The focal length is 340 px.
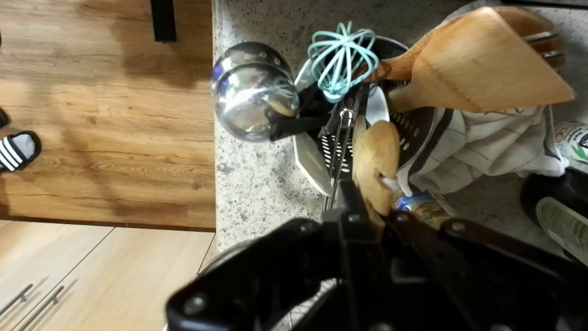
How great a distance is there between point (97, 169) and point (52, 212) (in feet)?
1.025

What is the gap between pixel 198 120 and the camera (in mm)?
1349

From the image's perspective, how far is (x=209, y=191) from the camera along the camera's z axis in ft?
4.802

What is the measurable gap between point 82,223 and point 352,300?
1.762m

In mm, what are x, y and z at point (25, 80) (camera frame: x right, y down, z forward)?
(-1039, -329, 1296)

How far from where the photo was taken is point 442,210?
40.0 centimetres

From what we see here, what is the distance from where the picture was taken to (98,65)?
127.4cm

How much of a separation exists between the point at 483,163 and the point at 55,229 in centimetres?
155.1

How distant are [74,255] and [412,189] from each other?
4.103 feet

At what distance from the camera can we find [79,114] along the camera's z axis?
1345mm

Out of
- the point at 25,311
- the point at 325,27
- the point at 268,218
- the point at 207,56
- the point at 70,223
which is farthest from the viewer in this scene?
the point at 70,223

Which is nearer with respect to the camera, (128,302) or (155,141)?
(128,302)

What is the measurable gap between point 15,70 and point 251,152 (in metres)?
1.336

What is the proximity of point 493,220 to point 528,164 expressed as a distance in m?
0.111

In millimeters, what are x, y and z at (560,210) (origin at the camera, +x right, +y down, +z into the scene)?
(316, 54, 406)

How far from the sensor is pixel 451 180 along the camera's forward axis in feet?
1.459

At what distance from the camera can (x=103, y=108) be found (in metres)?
1.336

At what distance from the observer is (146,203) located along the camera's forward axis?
148.9cm

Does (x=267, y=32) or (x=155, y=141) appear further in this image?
(x=155, y=141)

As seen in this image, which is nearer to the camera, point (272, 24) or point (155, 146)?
point (272, 24)

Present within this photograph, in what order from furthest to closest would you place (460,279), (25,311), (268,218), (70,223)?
(70,223) → (25,311) → (268,218) → (460,279)

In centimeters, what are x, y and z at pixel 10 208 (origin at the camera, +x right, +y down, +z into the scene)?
(-126.5, 18.7, 149.4)

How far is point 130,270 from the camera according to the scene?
115.2 centimetres
